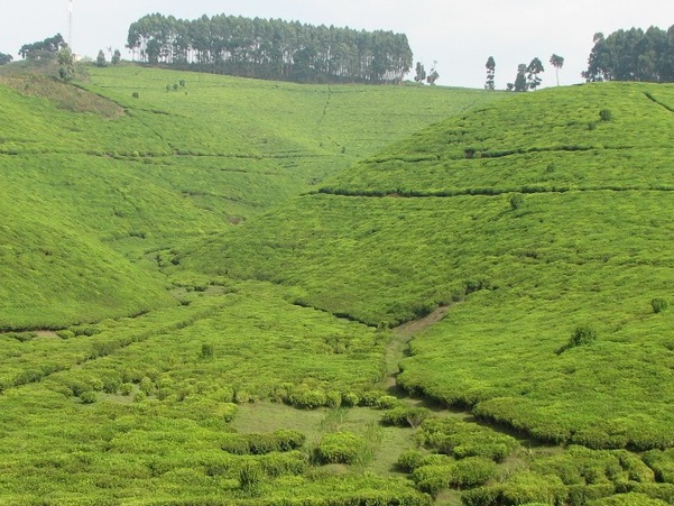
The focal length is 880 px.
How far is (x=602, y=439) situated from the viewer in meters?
44.8

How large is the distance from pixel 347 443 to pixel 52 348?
105 ft

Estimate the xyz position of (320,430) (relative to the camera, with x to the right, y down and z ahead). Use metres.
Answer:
(-0.98, 10.40, 51.24)

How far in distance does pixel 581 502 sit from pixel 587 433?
9.13 m

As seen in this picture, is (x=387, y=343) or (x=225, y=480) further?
(x=387, y=343)

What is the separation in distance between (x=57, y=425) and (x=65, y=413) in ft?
10.0

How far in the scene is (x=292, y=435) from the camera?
47.9m

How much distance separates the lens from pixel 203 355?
223ft

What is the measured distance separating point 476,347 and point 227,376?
719 inches

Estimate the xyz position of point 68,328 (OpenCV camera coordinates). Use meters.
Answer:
(-23.10, 6.50, 76.14)

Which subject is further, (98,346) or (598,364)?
(98,346)

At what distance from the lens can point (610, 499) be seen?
36.2 meters

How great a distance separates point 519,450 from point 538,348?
1628 centimetres

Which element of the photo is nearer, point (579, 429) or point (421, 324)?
point (579, 429)

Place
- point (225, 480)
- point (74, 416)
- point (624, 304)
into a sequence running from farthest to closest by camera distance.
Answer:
point (624, 304) → point (74, 416) → point (225, 480)

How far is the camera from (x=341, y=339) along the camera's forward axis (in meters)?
73.1

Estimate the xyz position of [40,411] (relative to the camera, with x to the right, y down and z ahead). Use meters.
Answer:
(-17.69, 9.47, 52.73)

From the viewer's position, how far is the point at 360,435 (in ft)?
160

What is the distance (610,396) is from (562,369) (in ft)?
16.4

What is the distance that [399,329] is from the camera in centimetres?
7694

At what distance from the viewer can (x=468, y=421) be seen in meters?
51.2

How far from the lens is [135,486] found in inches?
1562

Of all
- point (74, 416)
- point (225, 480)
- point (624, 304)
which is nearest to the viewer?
point (225, 480)
